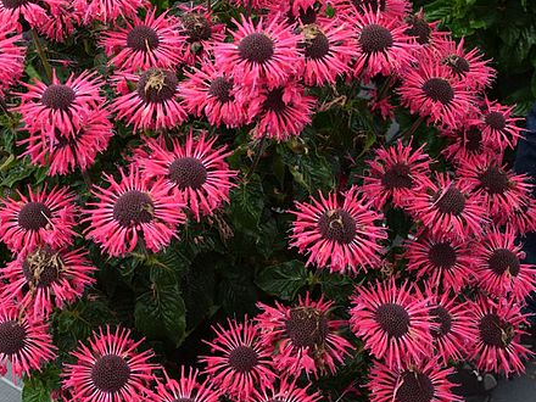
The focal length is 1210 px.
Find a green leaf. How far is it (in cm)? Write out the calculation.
Position in the image: (162, 310)
Endpoints: (161, 272), (162, 340)
Size in pixels = √((162 − 161)² + (340 − 272)²) = 68 px
Actual size ≈ 4.9 cm
Distance from the camera = focal length × actual size / size in pixels = 1210 × 4.9 / 68 = 87.2 cm
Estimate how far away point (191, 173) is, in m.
0.801
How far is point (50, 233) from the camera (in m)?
0.809
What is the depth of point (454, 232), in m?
0.846
